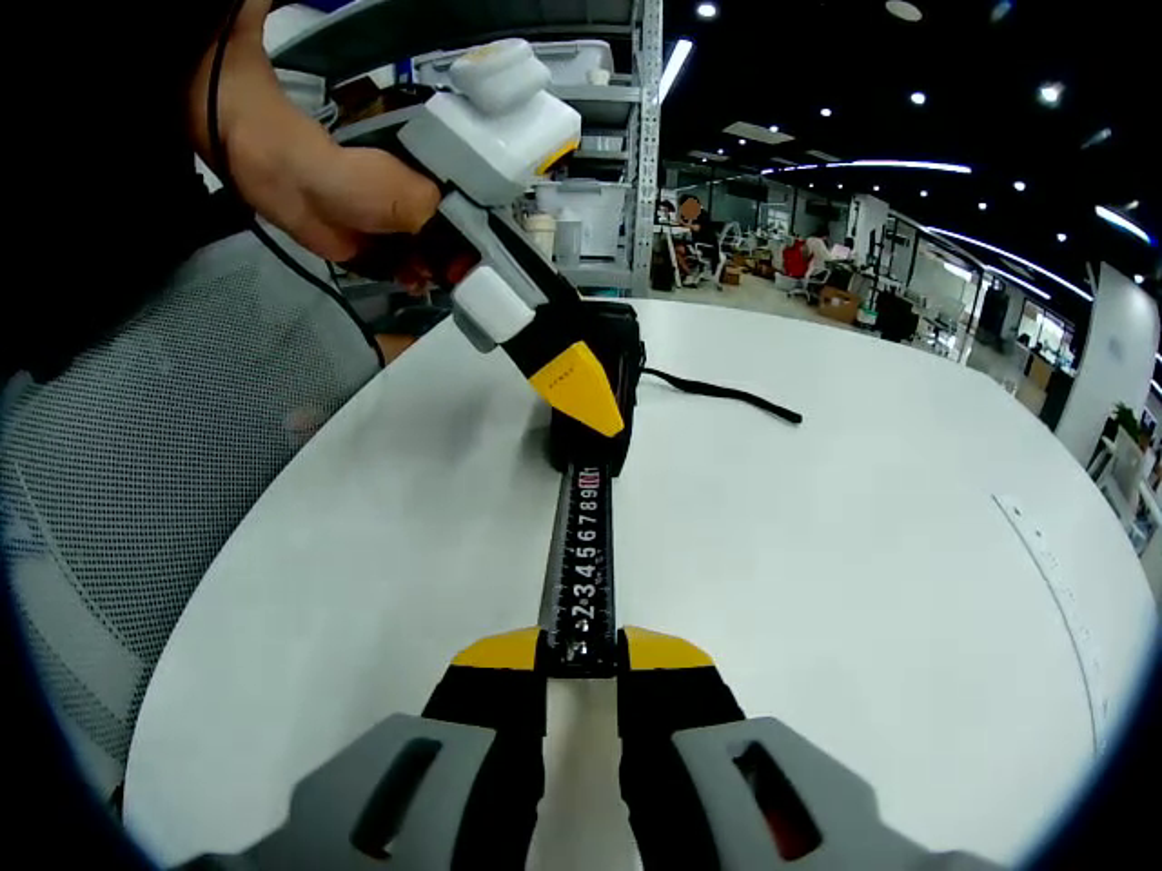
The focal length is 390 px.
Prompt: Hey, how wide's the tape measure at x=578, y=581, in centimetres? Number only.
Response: 2.5

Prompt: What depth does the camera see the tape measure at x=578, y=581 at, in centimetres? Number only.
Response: 13.9

